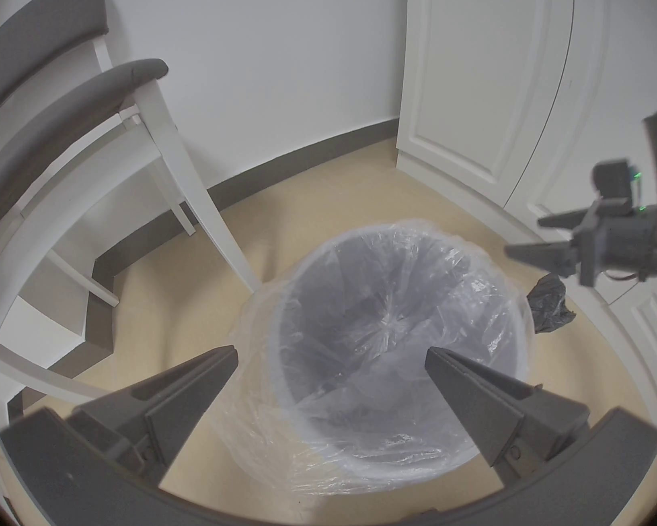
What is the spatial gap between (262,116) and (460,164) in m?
0.590

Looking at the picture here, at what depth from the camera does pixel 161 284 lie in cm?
48.3

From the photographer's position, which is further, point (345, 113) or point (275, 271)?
point (345, 113)

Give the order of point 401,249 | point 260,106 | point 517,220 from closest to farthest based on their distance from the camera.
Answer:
point 401,249
point 517,220
point 260,106

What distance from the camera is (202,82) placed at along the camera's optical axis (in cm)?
35.1

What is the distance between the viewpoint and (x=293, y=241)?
0.537 metres

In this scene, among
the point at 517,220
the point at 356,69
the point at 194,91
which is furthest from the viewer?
the point at 356,69

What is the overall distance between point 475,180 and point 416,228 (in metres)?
0.436

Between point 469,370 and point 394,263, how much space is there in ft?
0.578

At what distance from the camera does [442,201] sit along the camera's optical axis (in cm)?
59.4

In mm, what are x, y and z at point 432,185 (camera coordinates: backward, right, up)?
(-621, 348, 255)

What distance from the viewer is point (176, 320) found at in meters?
0.422

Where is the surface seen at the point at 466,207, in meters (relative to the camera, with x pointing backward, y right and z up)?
(-0.554, 0.427, 0.164)

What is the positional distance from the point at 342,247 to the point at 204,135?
0.537 metres

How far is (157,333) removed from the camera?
40.4 cm

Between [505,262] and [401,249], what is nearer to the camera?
[401,249]

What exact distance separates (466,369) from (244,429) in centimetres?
40.3

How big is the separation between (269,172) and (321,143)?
223mm

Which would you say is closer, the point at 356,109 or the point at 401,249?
the point at 401,249

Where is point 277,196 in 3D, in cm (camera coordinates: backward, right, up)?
(-65.3, -16.9, 21.6)

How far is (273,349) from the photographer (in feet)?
0.528

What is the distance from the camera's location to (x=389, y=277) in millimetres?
246

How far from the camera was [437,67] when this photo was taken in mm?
347
